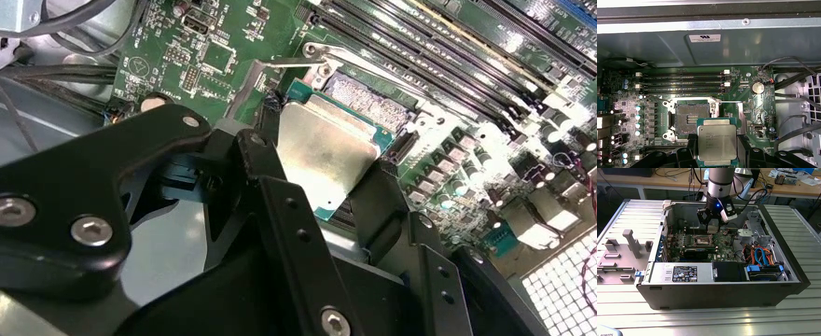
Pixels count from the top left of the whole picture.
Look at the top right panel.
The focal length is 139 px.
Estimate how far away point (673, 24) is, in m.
0.097
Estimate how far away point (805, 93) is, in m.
0.248
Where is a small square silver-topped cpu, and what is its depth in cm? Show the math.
Position in the image: (717, 141)
Edges: (716, 125), (717, 160)
Span in the image = √((717 - 716)² + (160 - 125)²) = 35 px
Real span ≈ 3.8 cm
Distance = focal length · real span / span in the image = 139 · 3.8 / 35 = 15.1 cm
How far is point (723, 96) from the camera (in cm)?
23.9
